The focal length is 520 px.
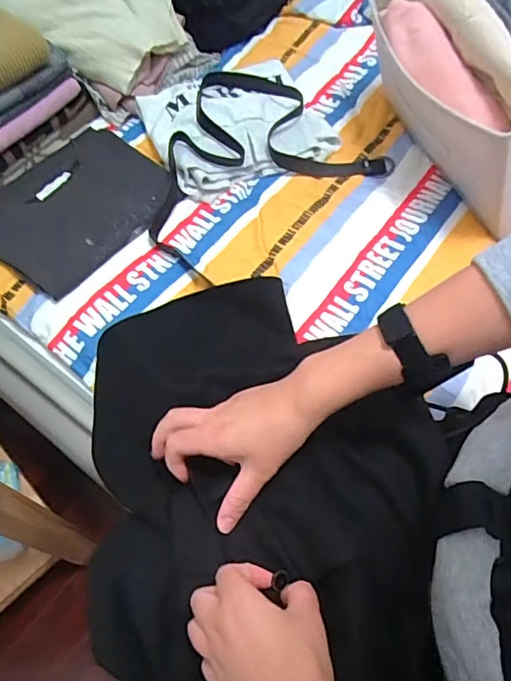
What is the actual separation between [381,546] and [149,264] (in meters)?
0.477

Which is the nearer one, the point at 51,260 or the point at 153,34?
the point at 51,260

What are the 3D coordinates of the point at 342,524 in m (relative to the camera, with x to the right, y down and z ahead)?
(0.074, 0.159, 0.447)

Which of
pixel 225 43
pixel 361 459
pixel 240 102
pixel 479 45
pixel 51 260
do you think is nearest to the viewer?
pixel 361 459

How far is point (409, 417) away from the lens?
0.512 m

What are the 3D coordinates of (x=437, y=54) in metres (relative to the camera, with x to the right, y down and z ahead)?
(0.225, -0.355, 0.666)

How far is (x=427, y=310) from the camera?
0.382 meters

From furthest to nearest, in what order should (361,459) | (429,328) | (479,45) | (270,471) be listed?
1. (479,45)
2. (361,459)
3. (270,471)
4. (429,328)

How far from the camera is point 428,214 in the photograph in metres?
0.771

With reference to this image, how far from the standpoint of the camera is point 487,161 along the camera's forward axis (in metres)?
0.636

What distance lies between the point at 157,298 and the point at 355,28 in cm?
68.0

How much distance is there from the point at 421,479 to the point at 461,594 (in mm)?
122

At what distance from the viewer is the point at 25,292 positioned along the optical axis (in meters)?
0.708

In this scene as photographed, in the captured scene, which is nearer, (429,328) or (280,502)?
(429,328)

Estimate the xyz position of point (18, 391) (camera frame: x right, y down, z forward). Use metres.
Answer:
(-0.342, 0.074, 0.734)

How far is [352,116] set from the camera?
890 millimetres

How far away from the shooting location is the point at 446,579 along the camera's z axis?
1.226ft

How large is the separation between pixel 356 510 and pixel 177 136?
591 millimetres

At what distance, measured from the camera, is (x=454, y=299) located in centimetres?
37.3

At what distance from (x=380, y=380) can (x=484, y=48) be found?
1.521 feet

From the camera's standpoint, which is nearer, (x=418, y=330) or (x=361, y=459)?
(x=418, y=330)

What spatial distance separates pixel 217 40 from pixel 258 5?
95 millimetres

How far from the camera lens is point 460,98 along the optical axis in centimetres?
62.9
